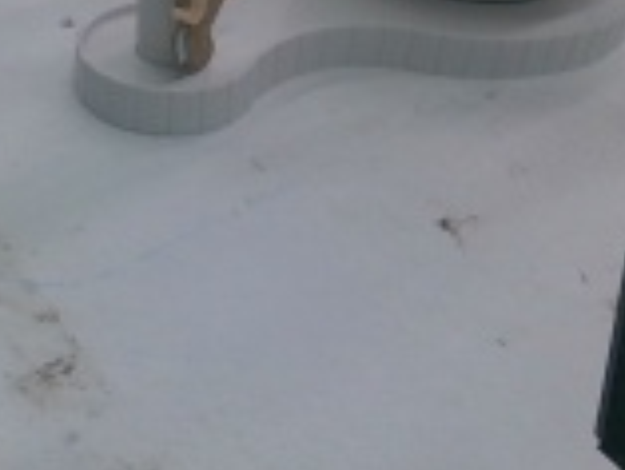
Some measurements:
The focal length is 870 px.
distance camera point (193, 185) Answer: 250 mm from the camera.
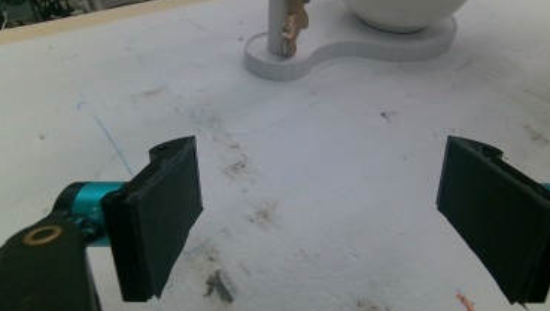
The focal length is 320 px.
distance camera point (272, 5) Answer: 243 mm from the camera.
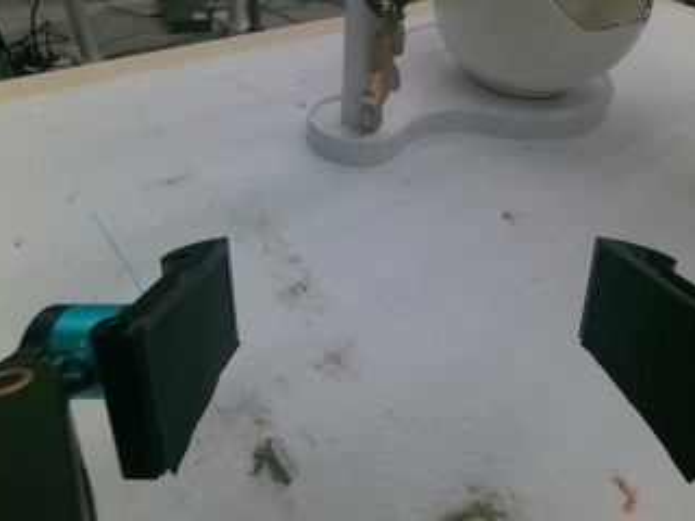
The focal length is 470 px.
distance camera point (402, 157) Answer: 279 mm from the camera.
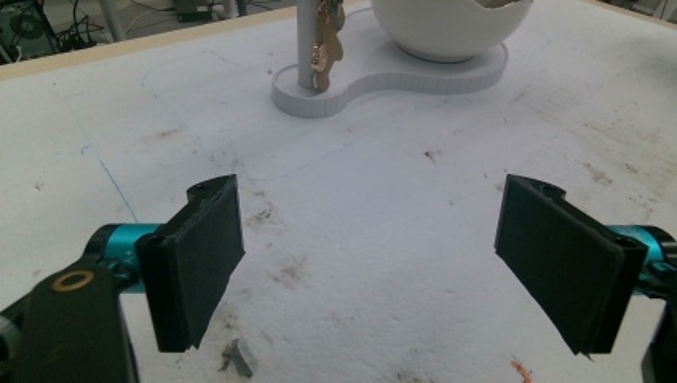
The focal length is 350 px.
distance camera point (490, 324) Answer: 155 mm from the camera.
